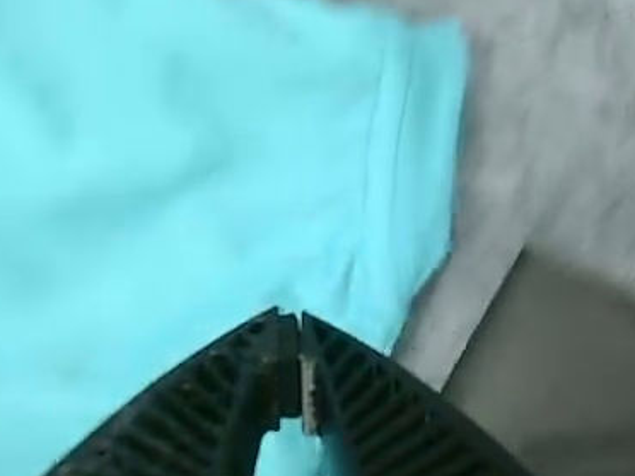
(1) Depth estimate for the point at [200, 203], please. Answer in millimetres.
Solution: 205 mm
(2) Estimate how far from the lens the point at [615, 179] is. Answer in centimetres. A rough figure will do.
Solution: 21 cm
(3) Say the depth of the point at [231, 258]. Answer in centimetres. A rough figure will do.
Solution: 21 cm
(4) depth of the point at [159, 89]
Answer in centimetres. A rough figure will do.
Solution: 20 cm
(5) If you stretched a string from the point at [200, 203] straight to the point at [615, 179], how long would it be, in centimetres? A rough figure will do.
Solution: 11 cm
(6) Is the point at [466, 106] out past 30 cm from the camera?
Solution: No
